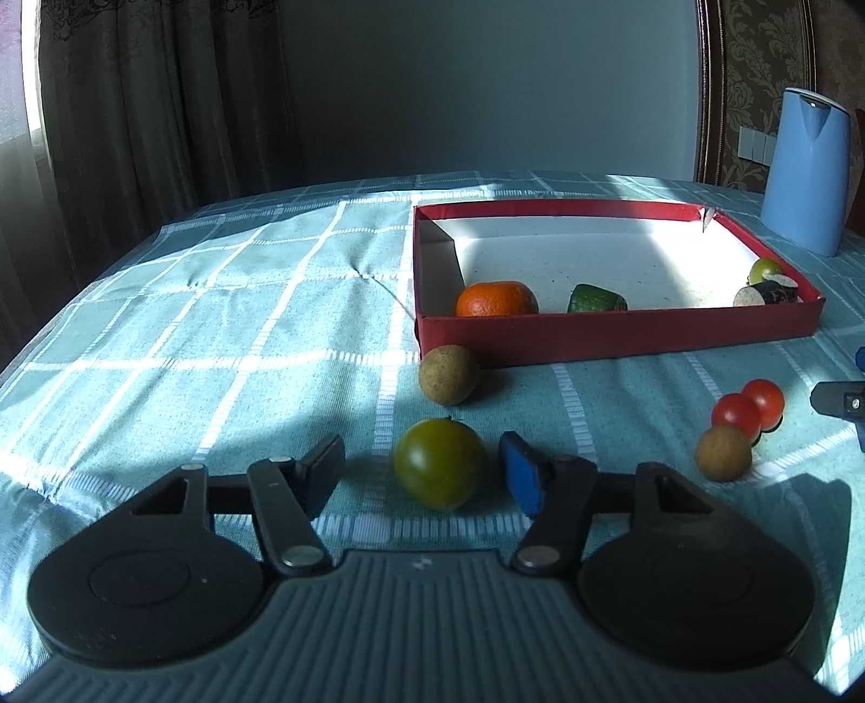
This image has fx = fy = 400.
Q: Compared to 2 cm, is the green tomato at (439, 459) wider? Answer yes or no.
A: Yes
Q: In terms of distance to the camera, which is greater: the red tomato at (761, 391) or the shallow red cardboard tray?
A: shallow red cardboard tray
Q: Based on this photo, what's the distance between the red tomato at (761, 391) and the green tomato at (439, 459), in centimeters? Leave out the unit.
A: 16.4
